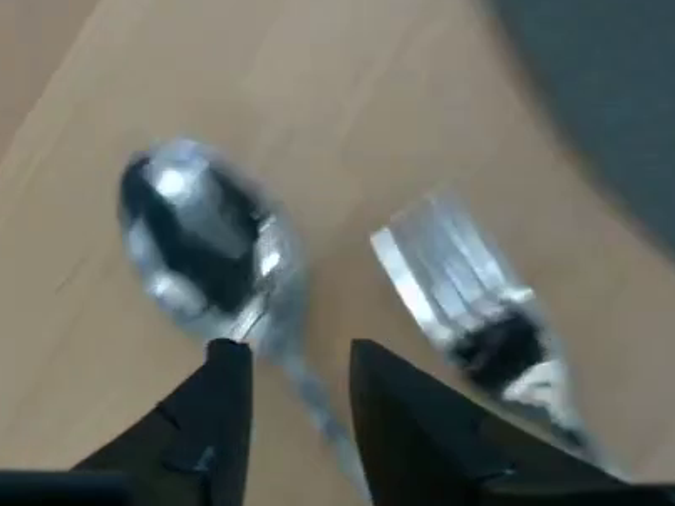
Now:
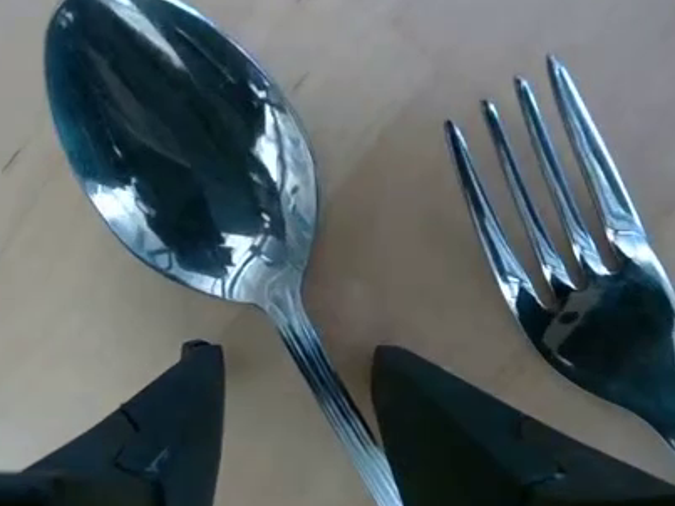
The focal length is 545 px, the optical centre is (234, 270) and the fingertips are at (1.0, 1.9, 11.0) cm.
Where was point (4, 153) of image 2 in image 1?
[65, 269]
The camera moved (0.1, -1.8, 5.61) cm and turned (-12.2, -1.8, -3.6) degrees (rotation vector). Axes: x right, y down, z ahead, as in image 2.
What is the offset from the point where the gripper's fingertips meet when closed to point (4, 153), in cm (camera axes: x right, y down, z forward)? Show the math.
Same point in image 1: (65, 269)
Lens distortion: small
With the camera's turn undone = (65, 269) rotated by (12.2, 1.8, 3.6) degrees = (84, 141)
Shift in x = 84 - 4 = 80 px
Pixels from centre = 84 - 234 = -150 px
Depth = (focal length × move right - pixels from centre × move ahead) / shift = (545 × 0.1 - (-150) × 5.61) / 80 = (54.5 - (-841.5)) / 80 = 896 / 80 = 11.2 cm
Right of the camera = (x - centre x) × depth / focal length = (4 - 234) × 11.2 / 545 = -4.7 cm
Down from the camera = (y - centre y) × depth / focal length = (153 - 270) × 11.2 / 545 = -2.4 cm
Offset = (right, down, depth) - fingertips = (-4.7, -2.4, 11.2) - (1.0, 1.9, 11.0) = (-5.7, -4.3, 0.2) cm
Between the fingers? no
